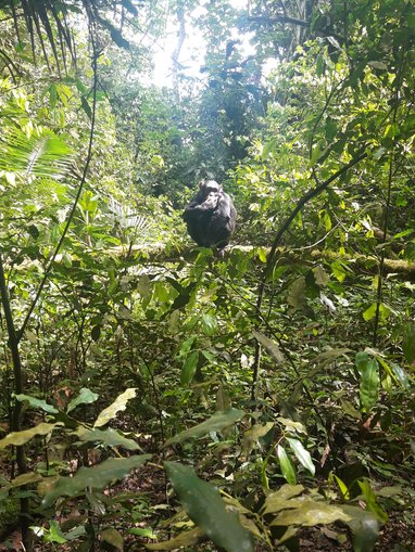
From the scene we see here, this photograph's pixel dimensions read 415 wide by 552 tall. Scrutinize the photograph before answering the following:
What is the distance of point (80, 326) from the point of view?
1813mm

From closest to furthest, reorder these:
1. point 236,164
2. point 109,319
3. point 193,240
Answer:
point 109,319
point 193,240
point 236,164

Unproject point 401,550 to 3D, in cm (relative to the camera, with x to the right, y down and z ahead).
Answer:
(50, 71, 115)

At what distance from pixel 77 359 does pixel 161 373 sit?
0.53m

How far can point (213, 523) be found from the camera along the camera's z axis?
443 millimetres

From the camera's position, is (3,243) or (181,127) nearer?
(3,243)

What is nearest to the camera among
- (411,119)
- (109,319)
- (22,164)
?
(411,119)

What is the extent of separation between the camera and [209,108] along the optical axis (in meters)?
10.4

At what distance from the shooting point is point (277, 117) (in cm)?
764

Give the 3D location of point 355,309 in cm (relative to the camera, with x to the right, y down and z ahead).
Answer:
(95, 22, 288)

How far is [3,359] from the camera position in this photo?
2184mm

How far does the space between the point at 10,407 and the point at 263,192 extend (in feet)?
10.6

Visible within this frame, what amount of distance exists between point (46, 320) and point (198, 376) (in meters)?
1.84

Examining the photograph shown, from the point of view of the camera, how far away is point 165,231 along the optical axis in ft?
15.2

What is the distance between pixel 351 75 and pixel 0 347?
7.03 feet

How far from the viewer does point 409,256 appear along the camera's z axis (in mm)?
1491

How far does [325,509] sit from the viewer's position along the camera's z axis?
0.54m

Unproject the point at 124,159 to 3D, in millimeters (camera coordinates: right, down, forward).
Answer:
(-1462, -2042, 8048)

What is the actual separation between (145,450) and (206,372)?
478 millimetres

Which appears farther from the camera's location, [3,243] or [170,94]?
[170,94]

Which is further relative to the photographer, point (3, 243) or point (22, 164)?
point (22, 164)

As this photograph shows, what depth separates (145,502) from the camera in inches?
69.9

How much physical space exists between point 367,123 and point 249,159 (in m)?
6.05
